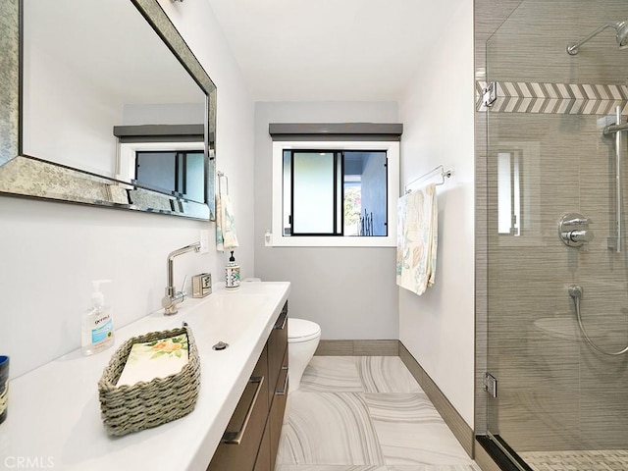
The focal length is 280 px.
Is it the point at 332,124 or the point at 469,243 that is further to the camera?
the point at 332,124

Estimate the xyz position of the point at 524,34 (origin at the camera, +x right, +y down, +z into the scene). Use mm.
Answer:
(1010, -963, 1360)

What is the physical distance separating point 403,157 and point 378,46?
0.93 meters

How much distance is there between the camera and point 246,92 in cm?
242

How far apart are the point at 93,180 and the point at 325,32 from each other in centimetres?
165

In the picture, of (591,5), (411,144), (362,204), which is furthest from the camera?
(362,204)

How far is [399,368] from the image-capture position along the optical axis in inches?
94.3

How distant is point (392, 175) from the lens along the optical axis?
8.65 ft

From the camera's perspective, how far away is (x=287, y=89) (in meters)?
2.47

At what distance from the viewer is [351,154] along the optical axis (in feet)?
9.96

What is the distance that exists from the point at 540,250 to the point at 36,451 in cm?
178

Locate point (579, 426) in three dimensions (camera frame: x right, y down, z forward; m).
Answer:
(1.26, 0.90, 1.34)

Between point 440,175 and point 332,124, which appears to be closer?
point 440,175

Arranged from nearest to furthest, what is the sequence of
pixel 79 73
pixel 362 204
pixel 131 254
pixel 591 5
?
pixel 79 73 < pixel 131 254 < pixel 591 5 < pixel 362 204

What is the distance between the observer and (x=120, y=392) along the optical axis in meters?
0.41

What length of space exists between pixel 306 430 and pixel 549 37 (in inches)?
93.2

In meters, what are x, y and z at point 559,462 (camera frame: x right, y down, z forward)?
(1.13, 1.04, 1.30)

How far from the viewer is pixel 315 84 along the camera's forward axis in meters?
2.39

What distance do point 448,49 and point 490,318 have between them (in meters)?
1.56

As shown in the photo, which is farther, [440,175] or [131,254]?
[440,175]

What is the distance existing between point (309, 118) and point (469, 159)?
1610 mm

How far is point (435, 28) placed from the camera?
1774 millimetres

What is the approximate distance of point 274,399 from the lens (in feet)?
3.88
